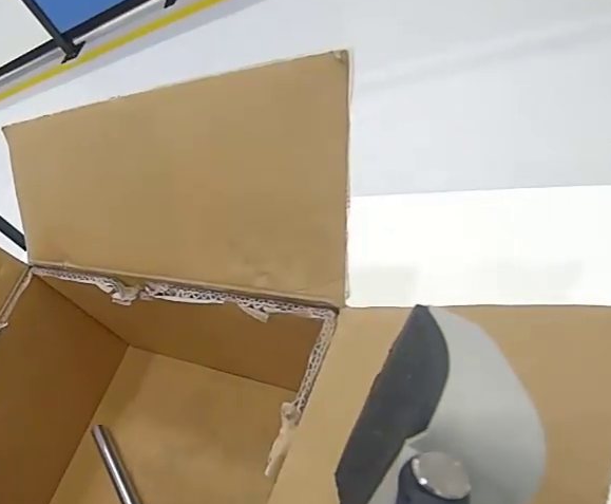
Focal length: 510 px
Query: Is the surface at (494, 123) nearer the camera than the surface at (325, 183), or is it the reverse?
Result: Should be the surface at (325, 183).
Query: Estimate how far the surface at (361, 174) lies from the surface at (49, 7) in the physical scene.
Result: ~2.19 metres
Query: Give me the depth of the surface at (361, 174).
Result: Somewhere near 1.34 metres.
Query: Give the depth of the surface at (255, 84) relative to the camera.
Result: Approximately 0.28 metres.
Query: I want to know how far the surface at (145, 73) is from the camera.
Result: Roughly 2.12 metres.
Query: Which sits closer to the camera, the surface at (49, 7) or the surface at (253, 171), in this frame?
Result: Going with the surface at (253, 171).
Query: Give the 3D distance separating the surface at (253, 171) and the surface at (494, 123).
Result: Roughly 1.13 metres.
